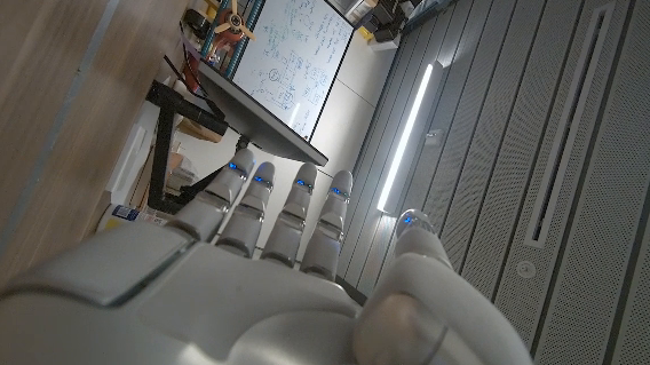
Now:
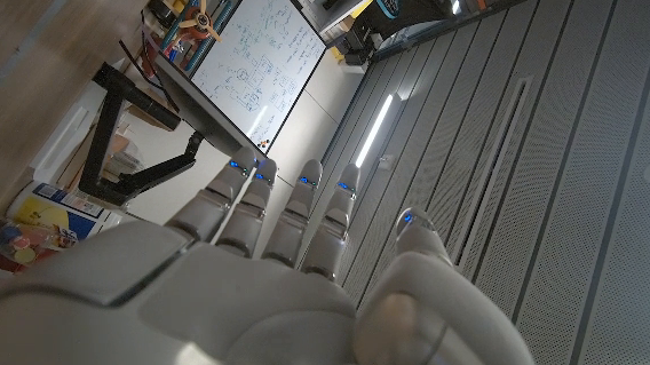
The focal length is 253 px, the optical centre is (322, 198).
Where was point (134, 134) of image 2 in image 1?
[186, 150]
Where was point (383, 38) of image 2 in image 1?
[414, 4]
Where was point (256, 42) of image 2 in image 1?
[284, 40]
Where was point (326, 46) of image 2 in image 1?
[354, 27]
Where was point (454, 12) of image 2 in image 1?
out of view
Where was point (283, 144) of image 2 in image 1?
[321, 137]
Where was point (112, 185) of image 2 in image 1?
[176, 199]
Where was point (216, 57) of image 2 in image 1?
[249, 62]
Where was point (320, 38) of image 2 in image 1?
[347, 20]
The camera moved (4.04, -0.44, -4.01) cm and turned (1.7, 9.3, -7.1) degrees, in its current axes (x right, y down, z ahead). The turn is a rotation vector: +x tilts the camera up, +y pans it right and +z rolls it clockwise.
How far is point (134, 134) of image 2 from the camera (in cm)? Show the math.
Same point in image 1: (186, 150)
Lens distortion: small
Without the rotation = (186, 150) rotated by (-1.7, -9.3, 7.1) degrees = (136, 132)
Parallax in x = 136 - 134 = 2 px, too small to triangulate
Depth by eye ≈ 190.4 cm
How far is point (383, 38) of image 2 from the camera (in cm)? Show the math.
Same point in image 1: (414, 4)
Lens distortion: small, but non-square pixels can throw off triangulation
Depth by eye ≈ 260.5 cm
